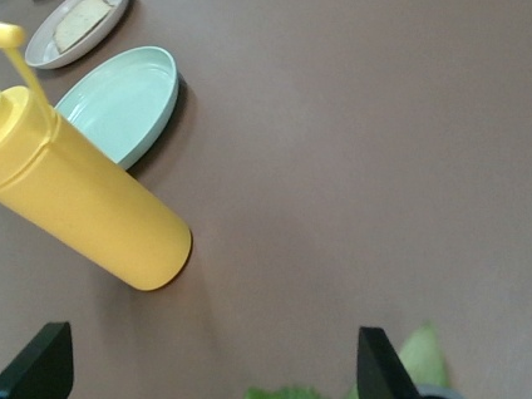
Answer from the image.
Q1. Holding the gripper still, which way must the yellow squeeze bottle located at column 15, row 148 be shifted, right or left as the camera sees it, to end up at the gripper?
A1. right

Q2. Someone sharing the camera's viewpoint is told to glance toward the yellow squeeze bottle located at column 15, row 148. With 12 o'clock straight ahead, should they glance nearer 9 o'clock or 3 o'clock?
A2. 9 o'clock

